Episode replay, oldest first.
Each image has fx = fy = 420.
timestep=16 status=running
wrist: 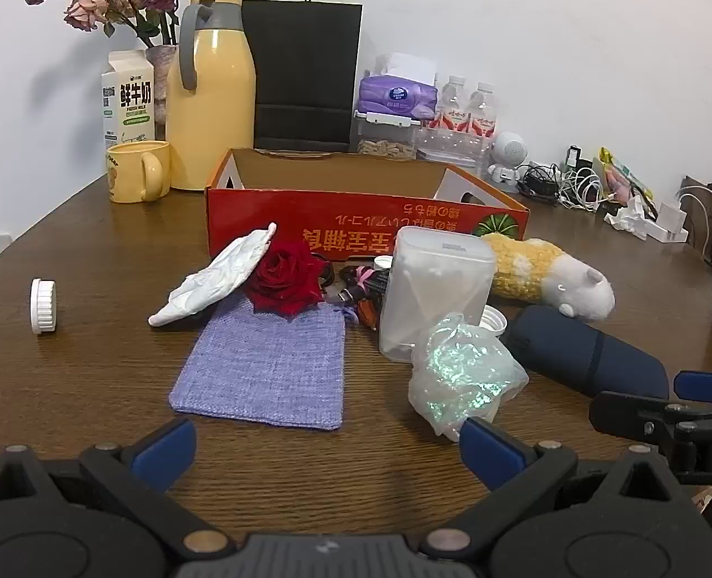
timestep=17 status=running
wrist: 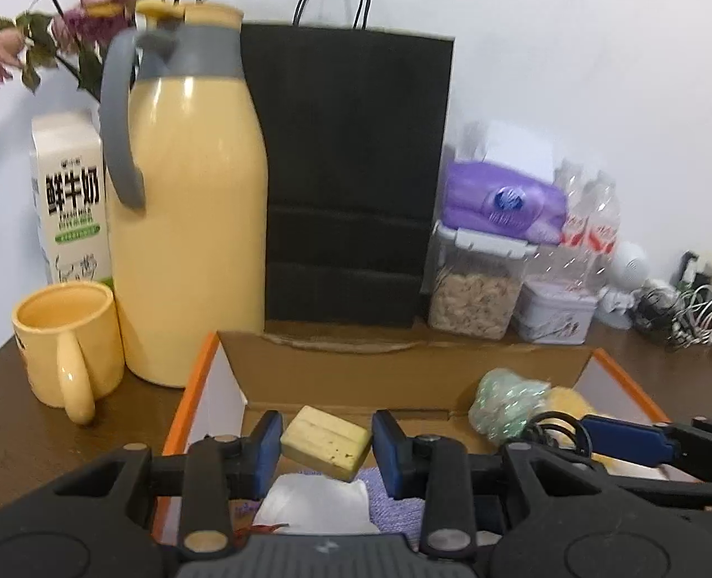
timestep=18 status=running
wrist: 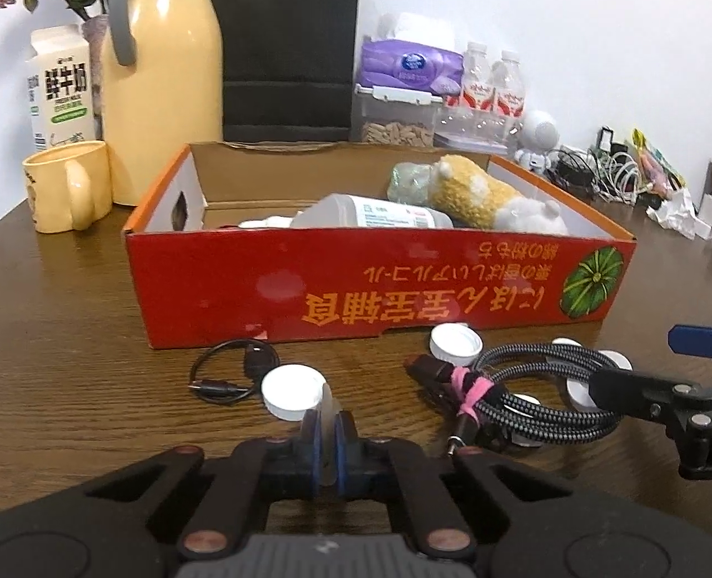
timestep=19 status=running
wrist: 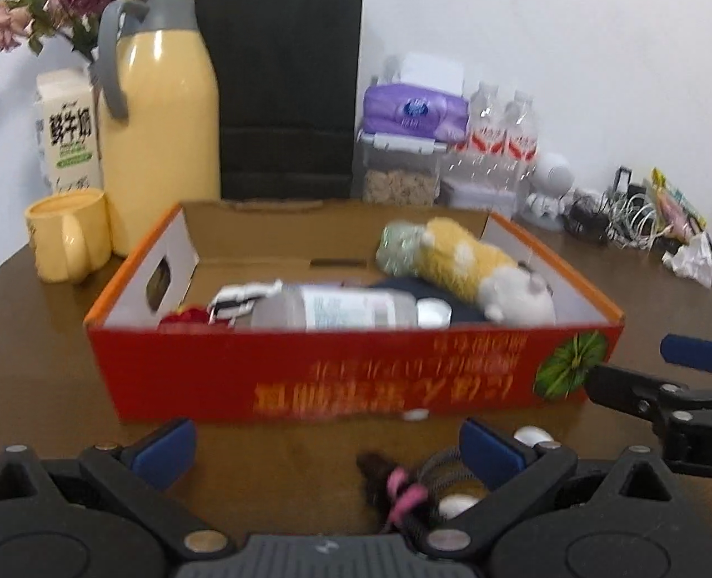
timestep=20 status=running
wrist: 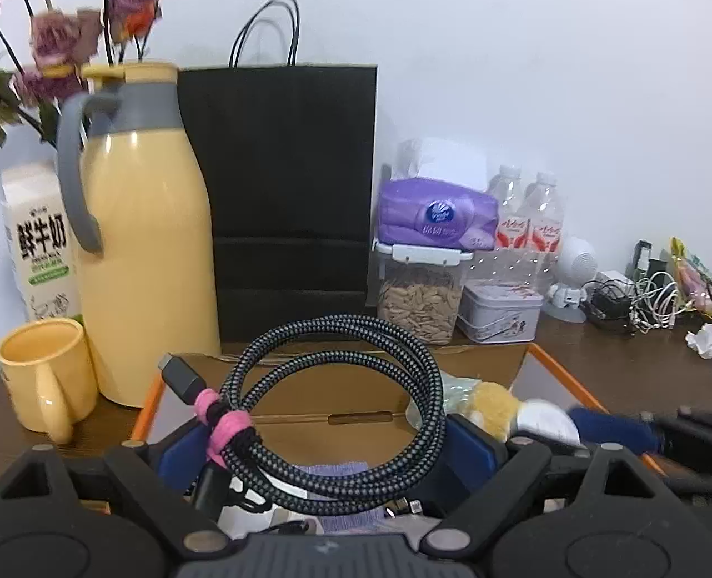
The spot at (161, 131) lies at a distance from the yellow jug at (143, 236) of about 9.1 centimetres.
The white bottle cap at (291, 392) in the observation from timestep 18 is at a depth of 18.1 centimetres.
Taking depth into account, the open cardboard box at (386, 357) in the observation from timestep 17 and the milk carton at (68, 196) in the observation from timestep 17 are 33.7 centimetres apart.
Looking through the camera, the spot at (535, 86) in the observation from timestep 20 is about 54.5 centimetres away.
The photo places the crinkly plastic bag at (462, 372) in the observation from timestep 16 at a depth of 19.4 centimetres.
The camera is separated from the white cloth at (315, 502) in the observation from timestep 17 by 21.3 centimetres.
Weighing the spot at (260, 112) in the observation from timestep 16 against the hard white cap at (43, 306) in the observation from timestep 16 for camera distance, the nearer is the hard white cap at (43, 306) in the observation from timestep 16.
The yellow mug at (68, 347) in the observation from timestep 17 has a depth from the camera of 23.8 centimetres.
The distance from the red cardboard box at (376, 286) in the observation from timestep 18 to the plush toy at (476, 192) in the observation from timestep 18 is 16.3 centimetres.
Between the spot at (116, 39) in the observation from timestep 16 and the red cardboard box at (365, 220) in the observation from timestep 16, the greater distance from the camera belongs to the spot at (116, 39) in the observation from timestep 16.
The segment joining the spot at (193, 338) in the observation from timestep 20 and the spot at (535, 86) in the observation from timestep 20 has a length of 59.0 centimetres.
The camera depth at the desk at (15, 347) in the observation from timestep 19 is 25.4 centimetres.
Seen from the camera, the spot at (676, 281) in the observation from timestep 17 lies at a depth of 62.2 centimetres.
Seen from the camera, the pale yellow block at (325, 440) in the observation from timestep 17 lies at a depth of 14.3 centimetres.
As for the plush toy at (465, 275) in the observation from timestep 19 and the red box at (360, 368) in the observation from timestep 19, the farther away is the plush toy.
